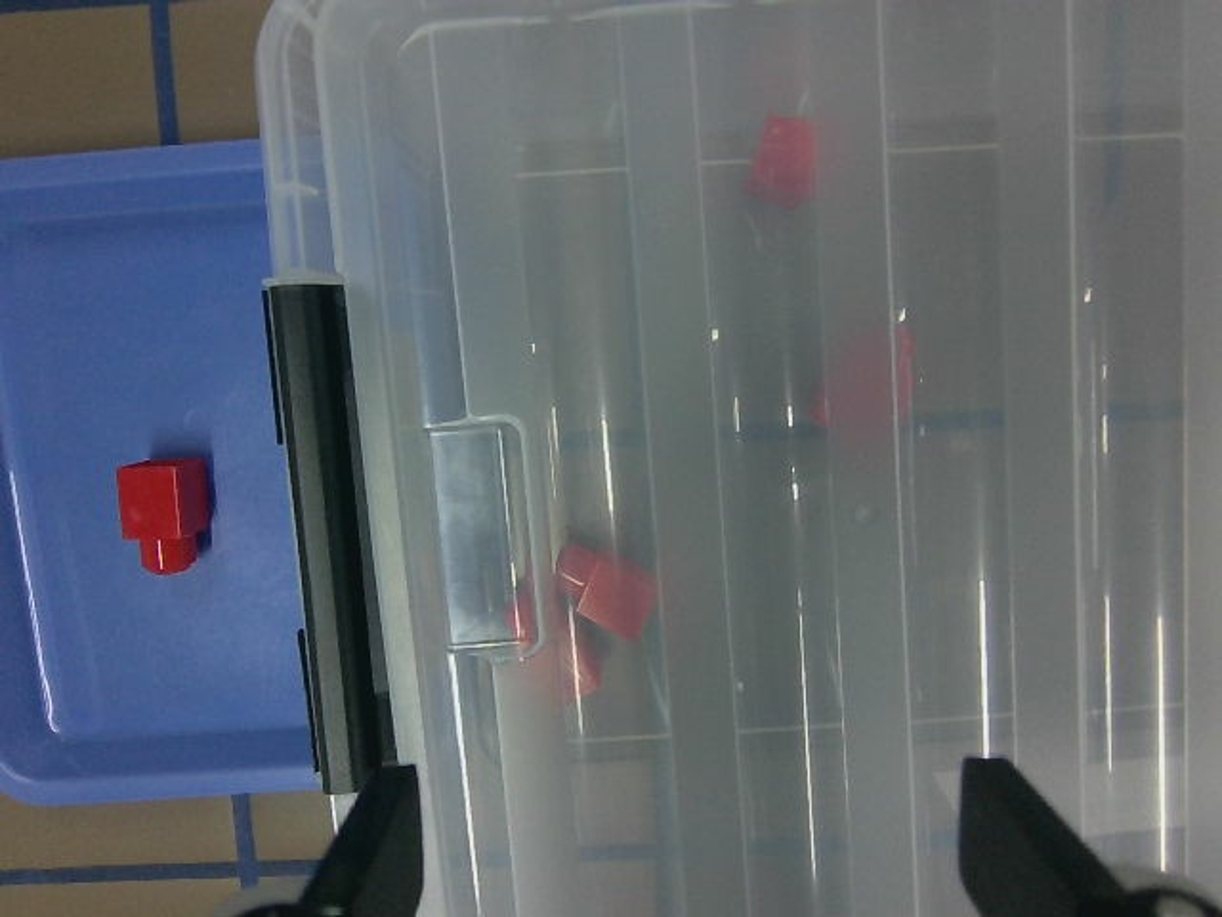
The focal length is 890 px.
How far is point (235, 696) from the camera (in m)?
0.487
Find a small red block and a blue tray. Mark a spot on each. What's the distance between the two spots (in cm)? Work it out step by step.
Small red block: at (161, 509), depth ≈ 44.5 cm
Blue tray: at (117, 287), depth ≈ 46.0 cm
Offset in the image plane ≈ 11.9 cm
Depth offset = 46.0 - 44.5 = 1.5 cm
Straight-line distance = √(offset in the image plane² + depth offset²) = √(11.9² + 1.5²) = 12.0 cm
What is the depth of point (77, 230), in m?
0.456
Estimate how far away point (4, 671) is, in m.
0.469
